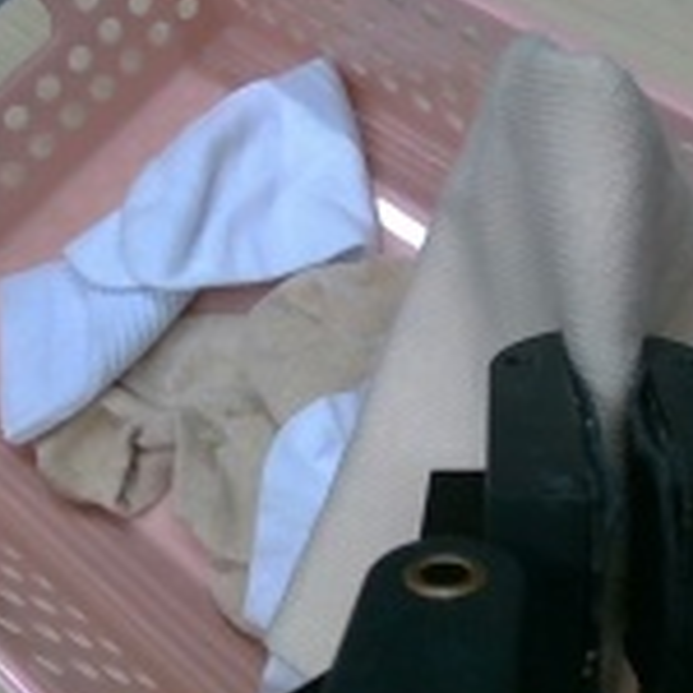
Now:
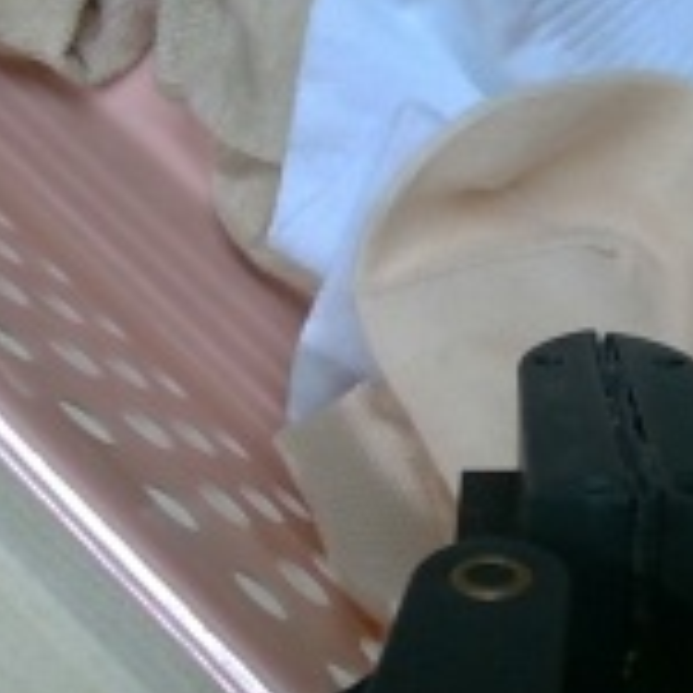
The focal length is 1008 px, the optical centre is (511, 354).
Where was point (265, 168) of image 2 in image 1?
[239, 567]
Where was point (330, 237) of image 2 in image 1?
[279, 610]
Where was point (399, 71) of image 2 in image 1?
[318, 501]
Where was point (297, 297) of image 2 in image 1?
[263, 647]
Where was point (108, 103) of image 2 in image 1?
[142, 525]
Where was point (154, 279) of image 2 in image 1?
[173, 641]
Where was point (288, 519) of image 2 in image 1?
out of view
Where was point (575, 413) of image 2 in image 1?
on the gripper
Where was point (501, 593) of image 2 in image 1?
on the gripper
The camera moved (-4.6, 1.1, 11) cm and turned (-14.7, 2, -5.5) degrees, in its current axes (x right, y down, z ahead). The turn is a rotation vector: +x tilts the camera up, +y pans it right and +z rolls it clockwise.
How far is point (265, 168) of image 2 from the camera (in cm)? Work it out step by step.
In image 1: (239, 567)
Lens distortion: small
With the camera's turn undone = (239, 567) rotated by (14.7, -2, 5.5) degrees = (199, 278)
Shift in y = 278 − 168 = 110 px
Pixels from centre = 278 − 354 = -76 px
Depth = (focal length × move down − pixels from centre × move ahead) ÷ shift = (1008 × 1.1 − (-76) × 11) ÷ 110 = (1108.8 − (-836)) ÷ 110 = 1944.8 ÷ 110 = 17.7 cm
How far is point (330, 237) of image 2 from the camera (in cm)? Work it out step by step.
In image 1: (279, 610)
Lens distortion: small
With the camera's turn undone = (279, 610) rotated by (14.7, -2, 5.5) degrees = (238, 323)
Shift in x = 238 − 330 = -92 px
Pixels from centre = 238 − 511 = -273 px
Depth = (focal length × move right − pixels from centre × move ahead) ÷ shift = (1008 × (-4.6) − (-273) × 11) ÷ (-92) = (-4636.8 − (-3003)) ÷ (-92) = -1633.8 ÷ (-92) = 17.8 cm
